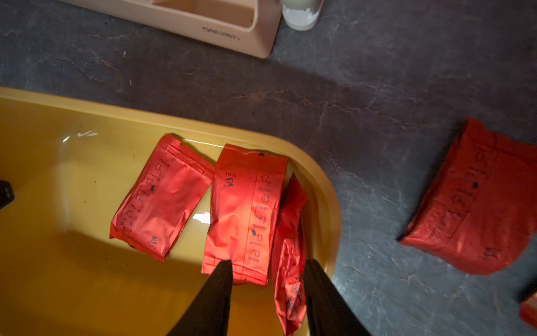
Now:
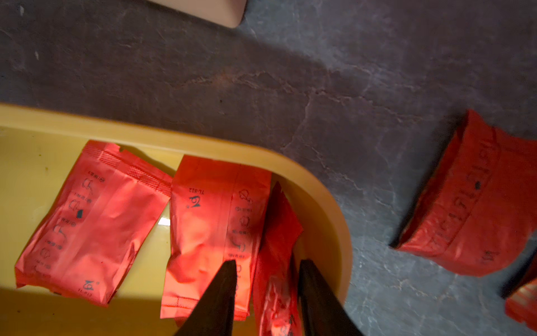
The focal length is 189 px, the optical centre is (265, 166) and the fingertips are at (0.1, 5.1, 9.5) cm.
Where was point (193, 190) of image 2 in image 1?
[229, 173]
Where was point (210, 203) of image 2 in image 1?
[240, 183]
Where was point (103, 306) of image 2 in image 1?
[160, 260]
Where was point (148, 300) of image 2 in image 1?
[191, 262]
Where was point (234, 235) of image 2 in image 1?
[257, 210]
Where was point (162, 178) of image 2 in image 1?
[207, 166]
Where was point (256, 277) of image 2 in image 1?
[274, 245]
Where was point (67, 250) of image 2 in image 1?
[143, 213]
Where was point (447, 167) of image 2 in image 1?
[446, 168]
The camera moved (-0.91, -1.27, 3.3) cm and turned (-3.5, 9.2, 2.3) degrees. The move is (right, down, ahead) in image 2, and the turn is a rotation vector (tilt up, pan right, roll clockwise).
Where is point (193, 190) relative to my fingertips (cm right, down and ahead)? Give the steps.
In image 1: (229, 173)
Lens distortion: small
Corrected for the turn = (229, 173) rotated by (3.5, -9.2, -2.3) degrees = (196, 164)
Parallax in y = 164 − 190 = -26 px
Pixels from centre = 164 − 166 = -2 px
Depth = (focal length × move down − pixels from centre × move ahead) / parallax = (189 × (-1.27) − (-2) × 3.3) / (-26) = (-240.03 − (-6.6)) / (-26) = -233.43 / (-26) = 9.0 cm
Right of the camera = (x − centre x) × depth / focal length = (193 − 265) × 9.0 / 189 = -3.4 cm
Down from the camera = (y − centre y) × depth / focal length = (190 − 166) × 9.0 / 189 = 1.1 cm
From the fingertips = (right, down, depth) − fingertips = (-3.4, 1.1, 9.0) − (0.1, 5.1, 9.5) = (-3.5, -4.0, -0.5) cm
Would closing now pinch that exact spot? no
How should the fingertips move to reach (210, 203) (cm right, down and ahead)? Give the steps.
In image 1: (240, 183)
Lens distortion: small
Corrected for the turn = (240, 183) rotated by (3.5, -9.2, -2.3) degrees = (209, 173)
Parallax in y = 173 − 203 = -30 px
Pixels from centre = 173 − 166 = 7 px
Depth = (focal length × move down − pixels from centre × move ahead) / parallax = (189 × (-1.27) − 7 × 3.3) / (-30) = (-240.03 − 23.1) / (-30) = -263.13 / (-30) = 8.8 cm
Right of the camera = (x − centre x) × depth / focal length = (210 − 265) × 8.8 / 189 = -2.6 cm
Down from the camera = (y − centre y) × depth / focal length = (203 − 166) × 8.8 / 189 = 1.7 cm
From the fingertips = (right, down, depth) − fingertips = (-2.6, 1.7, 8.8) − (0.1, 5.1, 9.5) = (-2.7, -3.4, -0.7) cm
Would closing now pinch that exact spot? no
